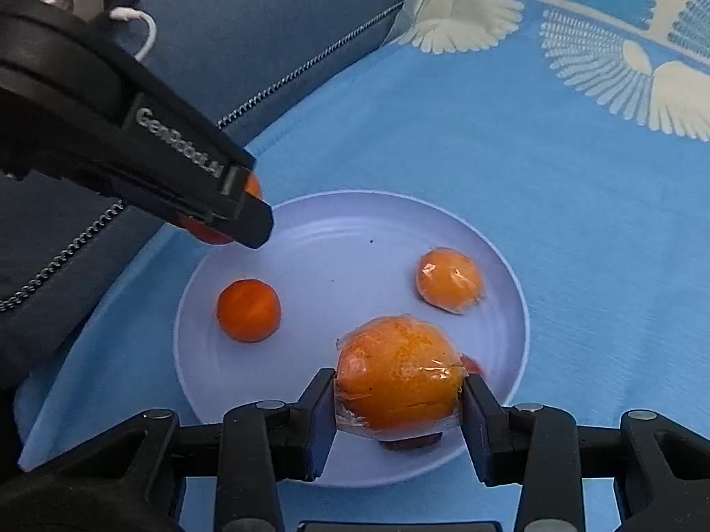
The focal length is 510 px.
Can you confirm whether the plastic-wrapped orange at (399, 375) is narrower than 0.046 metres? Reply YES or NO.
YES
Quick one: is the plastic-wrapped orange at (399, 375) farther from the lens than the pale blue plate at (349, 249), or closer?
closer
